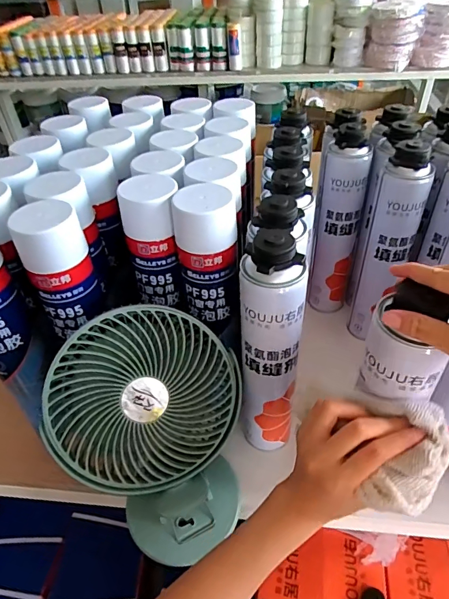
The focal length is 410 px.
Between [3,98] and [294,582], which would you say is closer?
[294,582]

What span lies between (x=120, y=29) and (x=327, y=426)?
214.9 centimetres

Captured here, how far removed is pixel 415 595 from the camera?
670 mm

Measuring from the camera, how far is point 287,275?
1.241ft

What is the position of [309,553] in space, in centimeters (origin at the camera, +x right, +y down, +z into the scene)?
(14.9, 44.4, 71.2)

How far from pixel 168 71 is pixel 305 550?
2079 mm

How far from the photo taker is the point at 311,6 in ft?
5.891

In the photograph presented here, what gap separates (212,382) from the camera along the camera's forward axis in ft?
1.515

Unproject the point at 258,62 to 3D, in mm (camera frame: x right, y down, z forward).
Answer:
(160, -1123, 1935)

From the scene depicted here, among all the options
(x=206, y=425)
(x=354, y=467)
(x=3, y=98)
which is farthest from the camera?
(x=3, y=98)

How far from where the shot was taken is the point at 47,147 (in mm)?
533

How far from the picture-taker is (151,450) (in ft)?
1.503

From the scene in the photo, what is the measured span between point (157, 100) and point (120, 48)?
1643mm

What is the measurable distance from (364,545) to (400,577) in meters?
0.069

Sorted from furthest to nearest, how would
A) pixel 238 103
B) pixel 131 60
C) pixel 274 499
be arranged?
pixel 131 60 → pixel 238 103 → pixel 274 499

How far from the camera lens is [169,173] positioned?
45.9cm

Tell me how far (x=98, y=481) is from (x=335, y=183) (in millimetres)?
490

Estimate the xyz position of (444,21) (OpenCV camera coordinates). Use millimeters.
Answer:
(890, -1125, 1649)

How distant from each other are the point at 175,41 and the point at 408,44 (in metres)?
1.037

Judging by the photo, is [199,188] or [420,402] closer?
[420,402]

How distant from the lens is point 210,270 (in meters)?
0.433

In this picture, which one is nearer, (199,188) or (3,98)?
(199,188)

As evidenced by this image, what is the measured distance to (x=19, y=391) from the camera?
49.9cm
